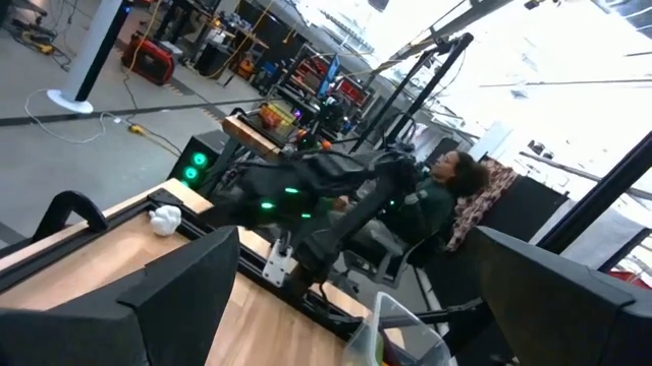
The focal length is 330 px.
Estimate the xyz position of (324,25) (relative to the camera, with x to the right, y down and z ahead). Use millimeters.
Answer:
(-54, -2424, 4975)

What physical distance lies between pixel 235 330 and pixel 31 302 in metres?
0.291

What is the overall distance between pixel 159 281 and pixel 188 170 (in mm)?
2340

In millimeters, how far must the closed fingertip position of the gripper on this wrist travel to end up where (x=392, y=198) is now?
610

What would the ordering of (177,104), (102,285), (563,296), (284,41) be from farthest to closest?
(284,41)
(177,104)
(102,285)
(563,296)

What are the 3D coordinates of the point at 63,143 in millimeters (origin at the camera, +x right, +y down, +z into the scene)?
(-1680, -267, 2075)

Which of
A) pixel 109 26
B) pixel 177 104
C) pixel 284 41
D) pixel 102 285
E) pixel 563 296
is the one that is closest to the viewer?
pixel 563 296

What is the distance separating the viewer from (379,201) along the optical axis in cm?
70.1

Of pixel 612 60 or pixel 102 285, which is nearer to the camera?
pixel 102 285

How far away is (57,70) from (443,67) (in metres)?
3.157

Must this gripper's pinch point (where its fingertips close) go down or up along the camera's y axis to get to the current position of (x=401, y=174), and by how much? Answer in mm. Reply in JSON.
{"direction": "up", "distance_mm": 43}

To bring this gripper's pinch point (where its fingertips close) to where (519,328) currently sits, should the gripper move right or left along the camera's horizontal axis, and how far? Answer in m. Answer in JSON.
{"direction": "right", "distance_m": 0.039}

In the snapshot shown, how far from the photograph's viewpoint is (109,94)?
3.035m

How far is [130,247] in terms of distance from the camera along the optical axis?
0.587m

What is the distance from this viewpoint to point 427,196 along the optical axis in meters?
1.946

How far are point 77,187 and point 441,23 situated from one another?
3331 mm

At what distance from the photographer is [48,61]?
2.847 meters

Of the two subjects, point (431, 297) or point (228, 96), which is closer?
point (431, 297)

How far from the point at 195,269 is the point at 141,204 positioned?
0.691 metres

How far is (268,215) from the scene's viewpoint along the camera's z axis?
0.522 m

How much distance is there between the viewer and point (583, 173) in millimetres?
4026

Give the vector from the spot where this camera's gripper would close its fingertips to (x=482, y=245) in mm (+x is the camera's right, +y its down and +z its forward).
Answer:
(37, -1, -10)

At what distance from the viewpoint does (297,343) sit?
0.651 m

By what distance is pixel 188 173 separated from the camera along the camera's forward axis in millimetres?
2228

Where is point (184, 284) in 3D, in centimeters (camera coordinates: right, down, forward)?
(-3.2, 2.2, 7.4)

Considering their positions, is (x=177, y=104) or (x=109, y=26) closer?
(x=109, y=26)

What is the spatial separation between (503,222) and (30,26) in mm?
5018
